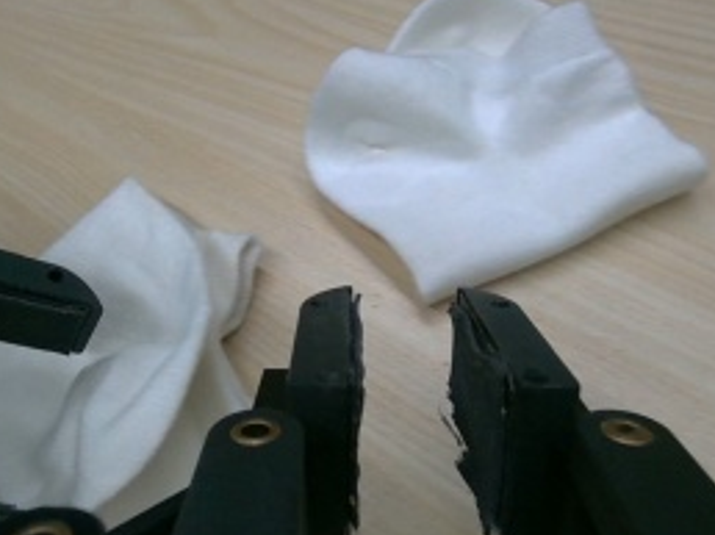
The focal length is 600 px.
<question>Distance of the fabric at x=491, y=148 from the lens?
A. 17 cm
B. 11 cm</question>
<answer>A. 17 cm</answer>
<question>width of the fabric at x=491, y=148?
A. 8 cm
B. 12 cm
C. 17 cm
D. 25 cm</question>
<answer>A. 8 cm</answer>
